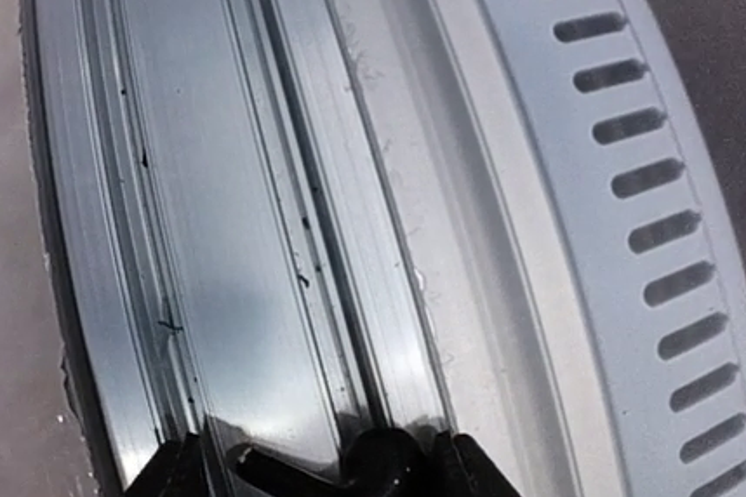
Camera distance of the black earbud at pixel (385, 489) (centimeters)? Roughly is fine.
9
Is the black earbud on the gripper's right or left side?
right
